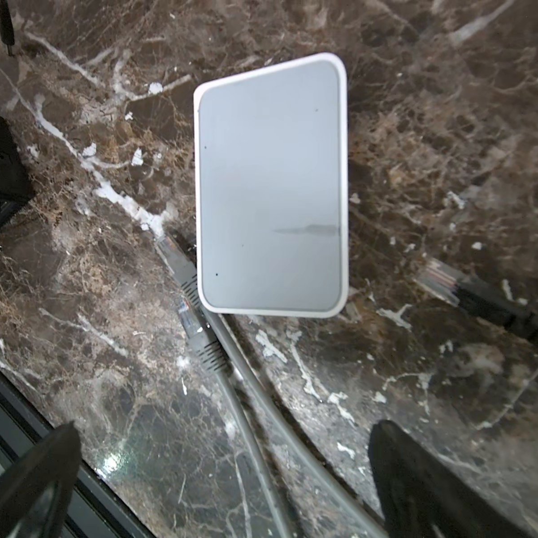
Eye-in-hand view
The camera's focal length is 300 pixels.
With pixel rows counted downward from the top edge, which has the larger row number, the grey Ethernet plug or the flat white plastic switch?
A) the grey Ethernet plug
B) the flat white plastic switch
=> A)
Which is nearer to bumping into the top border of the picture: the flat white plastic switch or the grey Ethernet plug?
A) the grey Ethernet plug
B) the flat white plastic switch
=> B)
